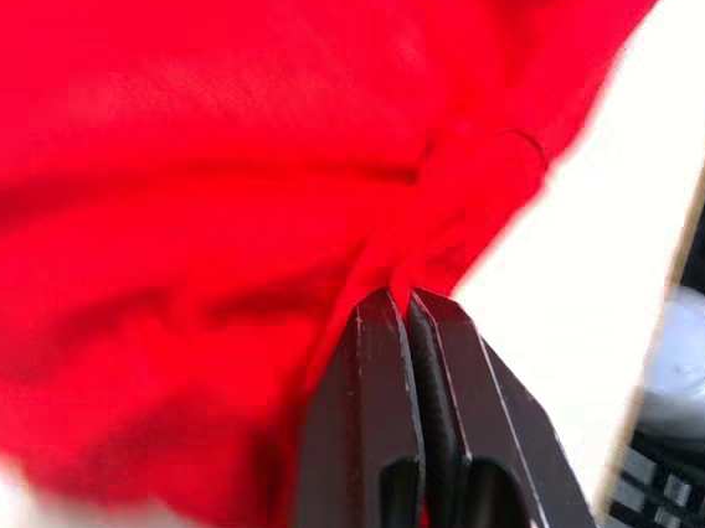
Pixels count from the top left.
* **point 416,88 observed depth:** 107 millimetres
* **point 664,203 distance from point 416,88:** 98 millimetres
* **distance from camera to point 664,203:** 154 millimetres
